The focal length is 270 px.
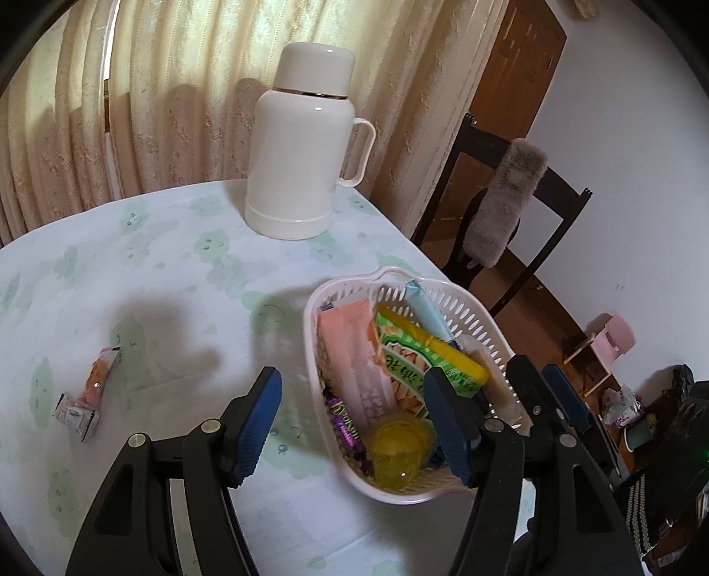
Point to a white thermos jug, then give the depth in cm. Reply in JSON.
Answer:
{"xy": [301, 141], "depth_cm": 25.2}

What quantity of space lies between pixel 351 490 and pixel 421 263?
1.003 ft

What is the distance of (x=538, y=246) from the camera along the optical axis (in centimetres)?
171.7

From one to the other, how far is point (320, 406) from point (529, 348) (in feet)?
5.908

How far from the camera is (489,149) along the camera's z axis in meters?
0.580

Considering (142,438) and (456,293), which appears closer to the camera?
(142,438)

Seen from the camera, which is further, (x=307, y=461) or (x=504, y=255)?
(x=504, y=255)

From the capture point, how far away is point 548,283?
1.727m

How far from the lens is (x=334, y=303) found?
0.199 meters

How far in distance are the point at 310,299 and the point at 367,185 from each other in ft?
3.629

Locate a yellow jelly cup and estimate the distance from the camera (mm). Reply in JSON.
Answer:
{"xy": [399, 450], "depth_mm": 145}

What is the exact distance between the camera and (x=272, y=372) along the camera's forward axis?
4.32 inches

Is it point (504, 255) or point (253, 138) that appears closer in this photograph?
point (253, 138)

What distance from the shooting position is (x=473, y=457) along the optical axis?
2.56 inches

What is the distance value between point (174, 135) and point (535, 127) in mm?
2247

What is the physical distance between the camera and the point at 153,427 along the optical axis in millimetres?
151

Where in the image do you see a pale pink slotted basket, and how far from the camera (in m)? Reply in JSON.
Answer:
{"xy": [476, 317], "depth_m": 0.232}

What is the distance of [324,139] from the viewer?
0.260 m

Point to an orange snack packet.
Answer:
(85, 394)

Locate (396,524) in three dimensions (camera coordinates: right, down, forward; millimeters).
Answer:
(33, 169, 152)

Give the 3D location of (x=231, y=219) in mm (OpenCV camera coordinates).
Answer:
(-168, -112, 338)
